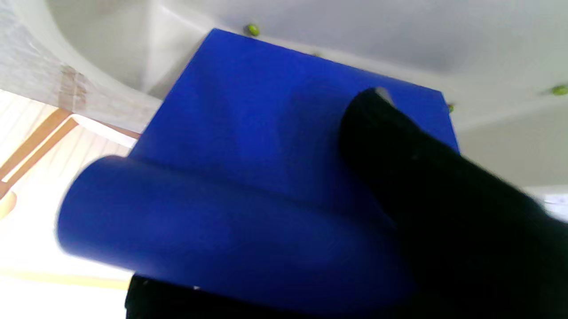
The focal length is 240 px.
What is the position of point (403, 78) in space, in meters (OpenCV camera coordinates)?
(0.062, -0.041, 0.119)

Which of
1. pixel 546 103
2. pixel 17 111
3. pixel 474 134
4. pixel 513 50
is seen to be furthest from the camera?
pixel 17 111

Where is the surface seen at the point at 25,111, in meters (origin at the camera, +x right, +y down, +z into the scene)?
(-0.279, -0.055, 0.263)

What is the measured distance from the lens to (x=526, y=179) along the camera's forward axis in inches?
4.90

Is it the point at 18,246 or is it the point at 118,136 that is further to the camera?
the point at 118,136

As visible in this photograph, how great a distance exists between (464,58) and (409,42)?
0.026 metres

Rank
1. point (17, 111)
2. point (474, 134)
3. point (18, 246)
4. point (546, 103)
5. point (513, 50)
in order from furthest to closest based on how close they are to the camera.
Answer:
point (17, 111), point (18, 246), point (474, 134), point (546, 103), point (513, 50)

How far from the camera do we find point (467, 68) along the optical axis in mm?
107

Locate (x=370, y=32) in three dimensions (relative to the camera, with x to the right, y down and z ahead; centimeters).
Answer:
(3.8, -5.3, 9.9)

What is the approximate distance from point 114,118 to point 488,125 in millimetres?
339

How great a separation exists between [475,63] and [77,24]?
15.6cm

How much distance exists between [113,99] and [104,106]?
0.032 metres

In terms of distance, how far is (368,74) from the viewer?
11.4cm

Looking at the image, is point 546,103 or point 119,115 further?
point 119,115

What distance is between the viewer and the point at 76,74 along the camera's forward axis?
19.1 centimetres

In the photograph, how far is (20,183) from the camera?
0.796 ft

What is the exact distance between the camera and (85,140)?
0.286 meters

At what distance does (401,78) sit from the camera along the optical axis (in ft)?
0.391

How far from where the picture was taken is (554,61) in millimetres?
95

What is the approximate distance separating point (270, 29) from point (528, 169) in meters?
0.149

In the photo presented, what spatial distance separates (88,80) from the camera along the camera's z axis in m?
0.197

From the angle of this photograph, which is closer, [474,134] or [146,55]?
[146,55]

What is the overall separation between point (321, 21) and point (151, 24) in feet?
0.240
